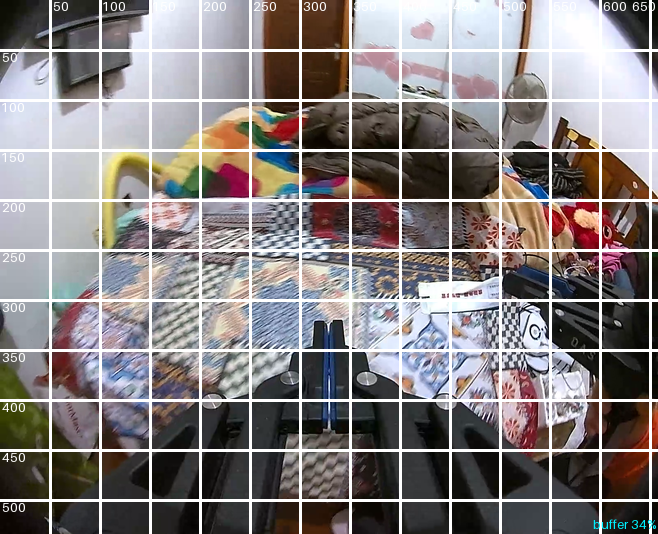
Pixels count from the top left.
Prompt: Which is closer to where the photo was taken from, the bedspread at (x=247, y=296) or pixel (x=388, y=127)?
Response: bedspread at (x=247, y=296)

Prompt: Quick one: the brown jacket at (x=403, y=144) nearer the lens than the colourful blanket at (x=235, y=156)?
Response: yep

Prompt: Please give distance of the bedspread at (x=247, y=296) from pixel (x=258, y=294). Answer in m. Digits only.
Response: 0.020

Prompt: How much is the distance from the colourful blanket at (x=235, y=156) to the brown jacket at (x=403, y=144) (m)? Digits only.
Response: 0.466

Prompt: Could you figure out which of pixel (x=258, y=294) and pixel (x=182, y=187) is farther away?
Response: pixel (x=182, y=187)

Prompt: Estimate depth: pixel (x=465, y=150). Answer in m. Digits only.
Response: 0.393

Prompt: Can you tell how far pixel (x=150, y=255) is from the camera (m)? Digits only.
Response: 0.451

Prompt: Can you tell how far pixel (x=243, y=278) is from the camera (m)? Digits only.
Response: 0.429

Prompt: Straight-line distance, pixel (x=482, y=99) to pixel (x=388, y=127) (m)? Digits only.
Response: 1.968

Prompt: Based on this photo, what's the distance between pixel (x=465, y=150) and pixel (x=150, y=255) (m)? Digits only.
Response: 0.680

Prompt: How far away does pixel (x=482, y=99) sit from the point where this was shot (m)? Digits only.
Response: 1.542

